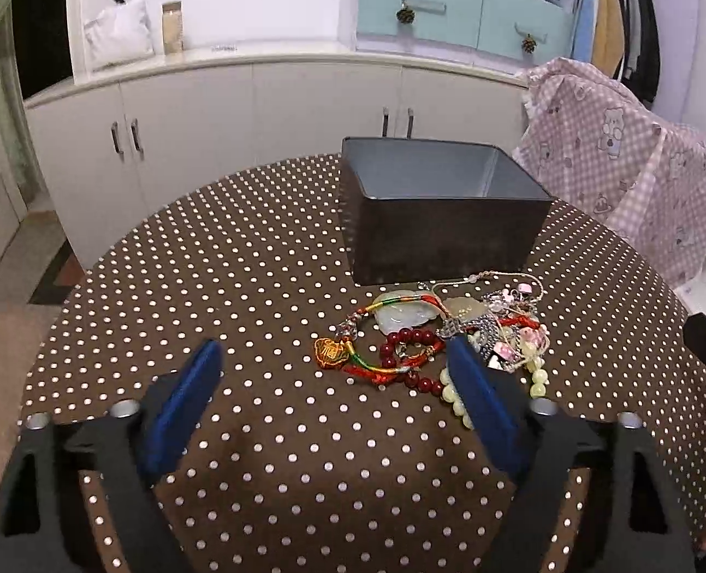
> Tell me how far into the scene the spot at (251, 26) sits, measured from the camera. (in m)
0.898 m
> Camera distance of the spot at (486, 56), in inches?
30.9 in
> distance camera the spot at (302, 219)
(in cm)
27.3 cm
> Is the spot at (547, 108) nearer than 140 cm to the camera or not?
yes
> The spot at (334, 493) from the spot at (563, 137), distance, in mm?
1007 mm
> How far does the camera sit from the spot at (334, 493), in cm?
13.2 cm
